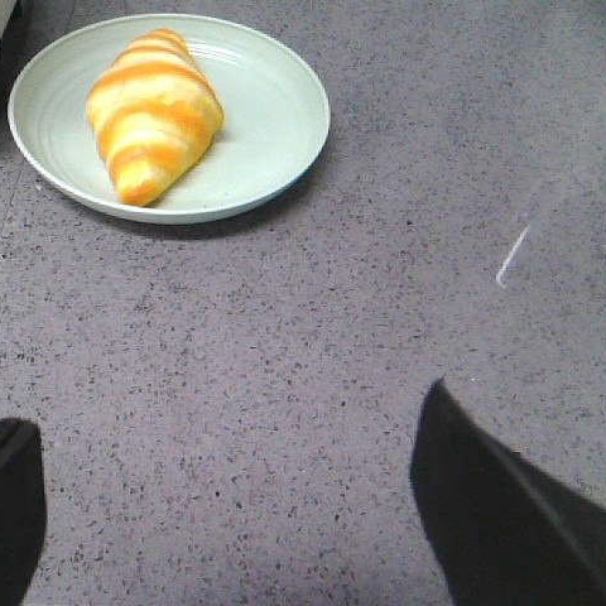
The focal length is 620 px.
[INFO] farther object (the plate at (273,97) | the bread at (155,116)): the plate
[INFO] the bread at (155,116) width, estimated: 7.6 centimetres
